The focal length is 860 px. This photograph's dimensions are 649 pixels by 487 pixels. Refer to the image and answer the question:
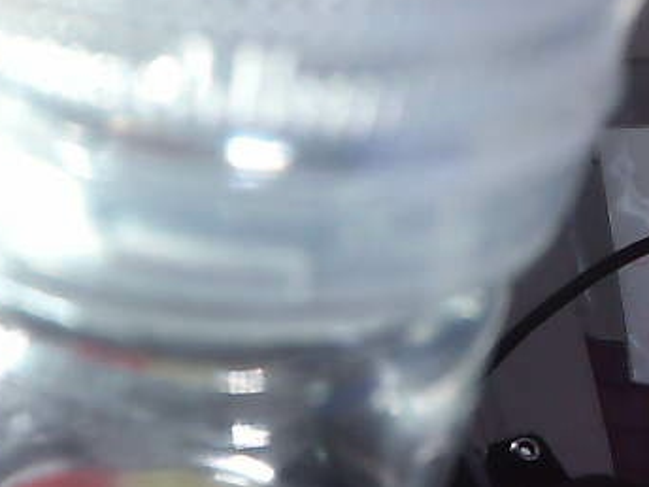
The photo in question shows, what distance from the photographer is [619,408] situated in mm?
3414

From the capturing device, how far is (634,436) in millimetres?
3430

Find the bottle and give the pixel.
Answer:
(208,121)

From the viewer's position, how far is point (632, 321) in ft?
9.803

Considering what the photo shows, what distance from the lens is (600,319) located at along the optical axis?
3235 mm
